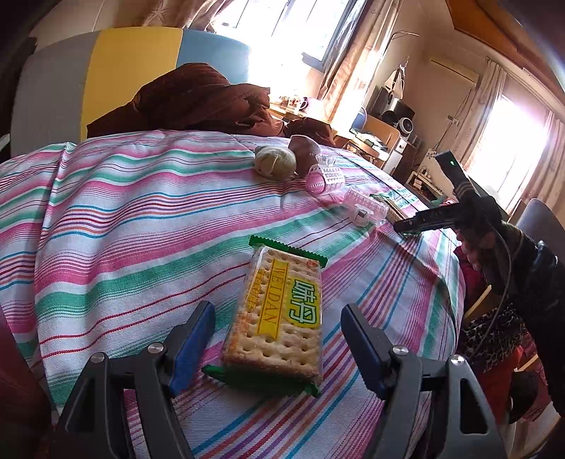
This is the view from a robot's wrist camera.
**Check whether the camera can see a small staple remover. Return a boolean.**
false

**Find a striped bedspread and give the pixel.**
(124, 212)

**Find the WEIDAN cracker packet. Give the pixel, then the depth in millimeters.**
(279, 314), 112 mm

